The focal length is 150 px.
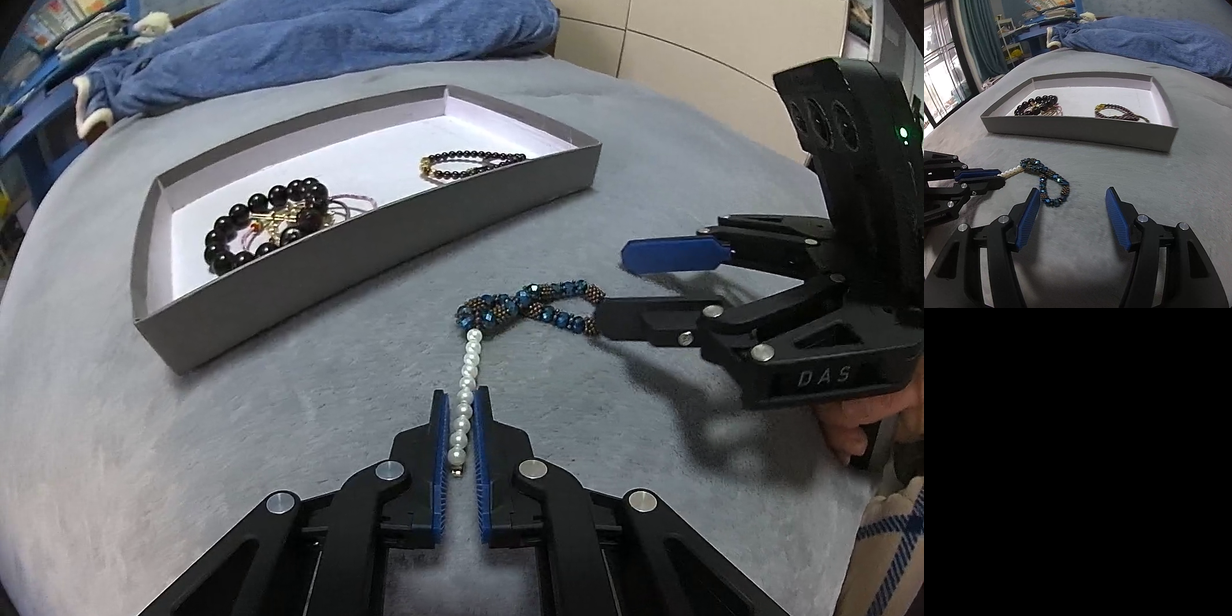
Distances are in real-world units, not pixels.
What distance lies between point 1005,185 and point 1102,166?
10.9 centimetres

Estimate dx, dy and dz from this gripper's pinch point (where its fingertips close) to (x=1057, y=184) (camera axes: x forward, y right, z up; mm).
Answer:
(13, -16, 7)

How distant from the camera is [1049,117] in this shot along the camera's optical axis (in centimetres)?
16.3

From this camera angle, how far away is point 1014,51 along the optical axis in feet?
5.327

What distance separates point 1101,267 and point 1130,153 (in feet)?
0.397

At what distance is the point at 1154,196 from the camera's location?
0.119m

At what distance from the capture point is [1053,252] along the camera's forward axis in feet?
0.310

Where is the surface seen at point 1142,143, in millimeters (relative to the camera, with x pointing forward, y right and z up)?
(155, 74, 12)

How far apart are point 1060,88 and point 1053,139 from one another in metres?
0.187

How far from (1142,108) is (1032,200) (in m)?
0.217

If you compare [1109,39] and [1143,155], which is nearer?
[1143,155]

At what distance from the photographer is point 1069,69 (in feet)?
1.506

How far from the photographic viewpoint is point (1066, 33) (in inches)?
30.91

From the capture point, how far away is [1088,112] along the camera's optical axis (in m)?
0.225

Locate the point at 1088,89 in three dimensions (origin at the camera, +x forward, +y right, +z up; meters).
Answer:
(0.293, 0.024, 0.139)

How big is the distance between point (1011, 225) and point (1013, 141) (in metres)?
0.154

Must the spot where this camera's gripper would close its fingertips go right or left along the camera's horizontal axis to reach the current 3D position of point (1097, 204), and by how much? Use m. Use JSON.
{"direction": "right", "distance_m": 0.022}

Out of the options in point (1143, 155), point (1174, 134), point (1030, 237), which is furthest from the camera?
point (1143, 155)

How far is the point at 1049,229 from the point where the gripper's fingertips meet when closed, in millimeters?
38

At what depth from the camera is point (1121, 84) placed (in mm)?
278

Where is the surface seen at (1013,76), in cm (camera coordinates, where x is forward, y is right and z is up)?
(50.2, -26.4, 32.5)

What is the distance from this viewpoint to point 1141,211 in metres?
0.112

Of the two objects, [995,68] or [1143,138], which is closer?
[1143,138]

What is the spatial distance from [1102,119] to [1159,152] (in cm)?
8.1

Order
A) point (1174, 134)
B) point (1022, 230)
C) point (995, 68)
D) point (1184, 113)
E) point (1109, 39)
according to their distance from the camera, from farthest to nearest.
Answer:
1. point (995, 68)
2. point (1109, 39)
3. point (1184, 113)
4. point (1174, 134)
5. point (1022, 230)

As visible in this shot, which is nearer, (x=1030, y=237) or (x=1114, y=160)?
(x=1030, y=237)

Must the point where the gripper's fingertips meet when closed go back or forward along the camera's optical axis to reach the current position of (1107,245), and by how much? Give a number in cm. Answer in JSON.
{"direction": "back", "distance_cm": 3.3}
